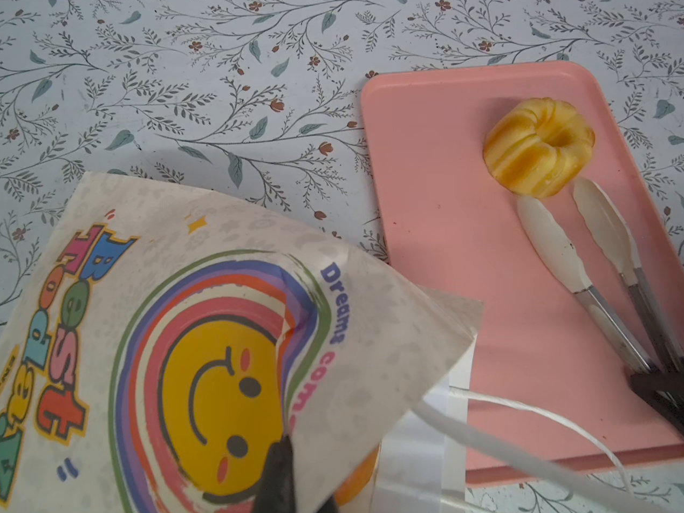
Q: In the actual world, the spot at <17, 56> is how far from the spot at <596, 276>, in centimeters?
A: 66
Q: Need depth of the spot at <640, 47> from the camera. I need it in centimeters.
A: 49
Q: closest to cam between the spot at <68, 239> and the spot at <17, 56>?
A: spot at <68, 239>
